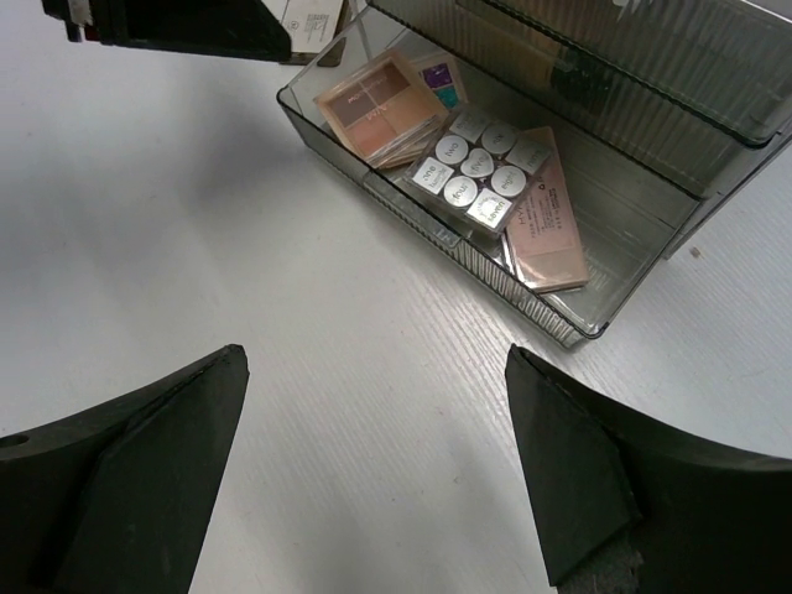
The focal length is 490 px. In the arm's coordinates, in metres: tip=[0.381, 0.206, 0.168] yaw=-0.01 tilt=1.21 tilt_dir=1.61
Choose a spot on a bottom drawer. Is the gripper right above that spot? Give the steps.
Bottom drawer: pixel (631, 213)
Where the gripper would land: (421, 409)
Gap right in the image ≈ 0.136 m
Gap up in the image ≈ 0.119 m
Image right, in the arm's axes = (cos(yaw), sin(yaw)) = (cos(-0.01), sin(-0.01)) = (1.000, -0.010)
Image up, in the arm's axes = (-sin(yaw), cos(yaw)) = (0.010, 1.000)
Move = gap right × image right + gap up × image up = 0.136 × (1.000, -0.010) + 0.119 × (0.010, 1.000) = (0.137, 0.118) m
New position = tip + move = (0.381, 0.206) + (0.137, 0.118) = (0.518, 0.324) m
Distance to move = √(0.137² + 0.118²) = 0.181 m
Lined up (within 0.02 m)? 0.181 ≥ 0.02, so no
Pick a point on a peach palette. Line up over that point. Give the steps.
Peach palette: pixel (384, 108)
Where the gripper would land: (421, 409)
Gap right in the image ≈ -0.019 m
Gap up in the image ≈ 0.194 m
Image right, in the arm's axes = (cos(yaw), sin(yaw)) = (cos(-0.01), sin(-0.01)) = (1.000, -0.010)
Image up, in the arm's axes = (-sin(yaw), cos(yaw)) = (0.010, 1.000)
Move = gap right × image right + gap up × image up = -0.019 × (1.000, -0.010) + 0.194 × (0.010, 1.000) = (-0.017, 0.194) m
New position = tip + move = (0.381, 0.206) + (-0.017, 0.194) = (0.364, 0.400) m
Distance to move = √((-0.017)² + 0.194²) = 0.195 m
Lined up before the move (within 0.02 m)? 0.195 ≥ 0.02, so no
